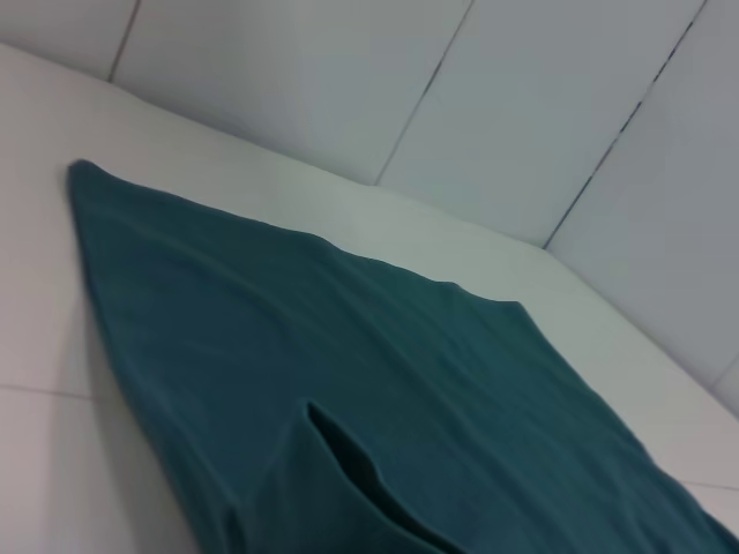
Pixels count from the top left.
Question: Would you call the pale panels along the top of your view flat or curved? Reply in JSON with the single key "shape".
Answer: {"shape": "flat"}

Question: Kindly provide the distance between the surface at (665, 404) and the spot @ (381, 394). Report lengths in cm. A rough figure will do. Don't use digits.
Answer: forty-seven centimetres

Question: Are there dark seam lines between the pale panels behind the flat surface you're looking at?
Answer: Yes, thin dark lines separate the pale panels.

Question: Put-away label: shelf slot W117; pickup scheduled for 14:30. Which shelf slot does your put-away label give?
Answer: The label gives shelf slot W117.

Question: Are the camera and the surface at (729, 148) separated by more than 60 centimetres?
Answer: yep

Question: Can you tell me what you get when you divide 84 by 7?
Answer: Dividing 84 by 7 gives 12.

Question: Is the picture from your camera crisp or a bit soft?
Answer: A bit soft and blurry.

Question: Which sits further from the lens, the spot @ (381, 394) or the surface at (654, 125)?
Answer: the surface at (654, 125)

